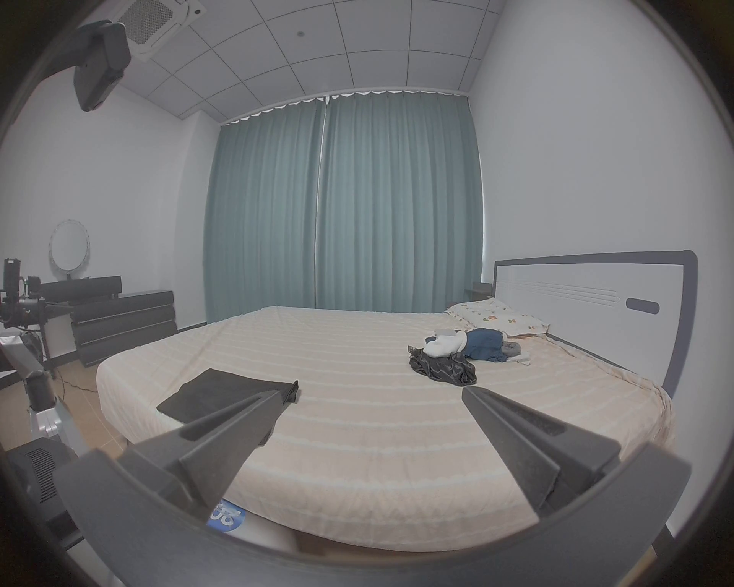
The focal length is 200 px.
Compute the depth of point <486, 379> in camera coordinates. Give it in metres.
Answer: 0.555m
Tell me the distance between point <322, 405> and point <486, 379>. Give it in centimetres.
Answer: 51.1cm
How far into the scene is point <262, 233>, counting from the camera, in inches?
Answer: 79.4in
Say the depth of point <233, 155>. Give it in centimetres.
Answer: 194.0cm
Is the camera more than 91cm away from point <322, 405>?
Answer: no
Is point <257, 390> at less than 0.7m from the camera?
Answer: yes
